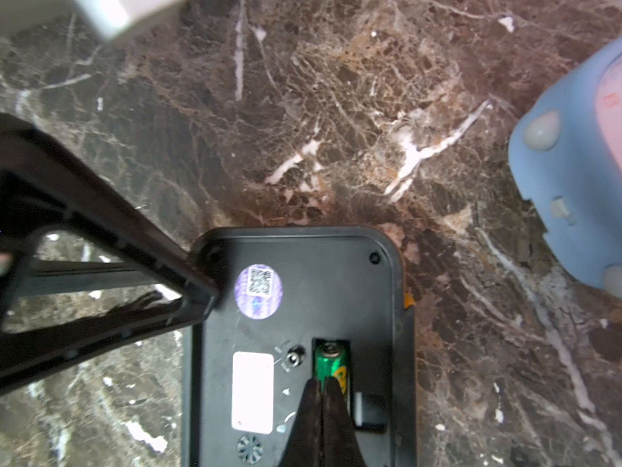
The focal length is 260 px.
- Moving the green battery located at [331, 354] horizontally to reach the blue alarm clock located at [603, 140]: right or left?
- right
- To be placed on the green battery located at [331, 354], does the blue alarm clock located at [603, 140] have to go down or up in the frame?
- down
